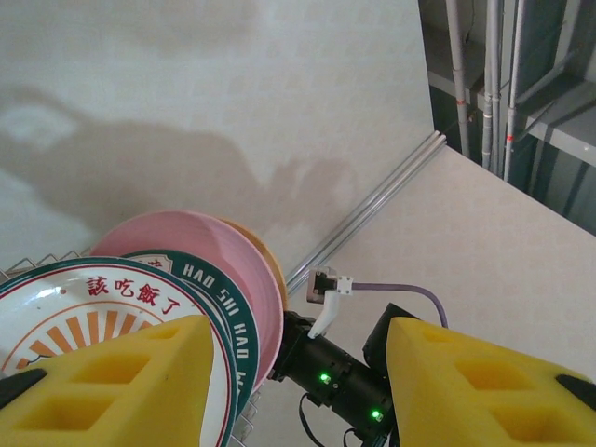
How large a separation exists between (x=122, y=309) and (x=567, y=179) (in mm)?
4138

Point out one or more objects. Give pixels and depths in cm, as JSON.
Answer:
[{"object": "big green-rimmed plate", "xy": [223, 302], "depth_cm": 33.6}, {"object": "pink plate", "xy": [186, 237], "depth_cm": 34.4}, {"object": "orange sun", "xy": [83, 322], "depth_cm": 23.9}]

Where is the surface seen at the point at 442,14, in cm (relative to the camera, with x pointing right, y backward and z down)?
(117.5, -290.1, -166.8)

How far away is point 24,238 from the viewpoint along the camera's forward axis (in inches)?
18.33

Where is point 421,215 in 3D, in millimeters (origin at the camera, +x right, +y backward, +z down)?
(290, -847, -15)

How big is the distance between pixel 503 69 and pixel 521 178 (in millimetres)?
1604

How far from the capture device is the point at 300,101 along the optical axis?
0.57m

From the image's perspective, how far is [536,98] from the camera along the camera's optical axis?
287.1 centimetres

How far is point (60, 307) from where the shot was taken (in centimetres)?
23.4

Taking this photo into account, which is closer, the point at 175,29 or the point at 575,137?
the point at 175,29

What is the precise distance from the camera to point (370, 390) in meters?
0.35

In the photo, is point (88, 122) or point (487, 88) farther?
point (487, 88)

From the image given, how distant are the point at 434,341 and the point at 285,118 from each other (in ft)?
1.77

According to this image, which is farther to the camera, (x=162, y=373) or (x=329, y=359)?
(x=329, y=359)

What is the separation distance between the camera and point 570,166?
3.24 m

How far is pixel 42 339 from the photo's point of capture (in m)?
0.23

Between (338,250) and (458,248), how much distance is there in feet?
0.90

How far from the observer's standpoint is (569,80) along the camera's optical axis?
110.74 inches
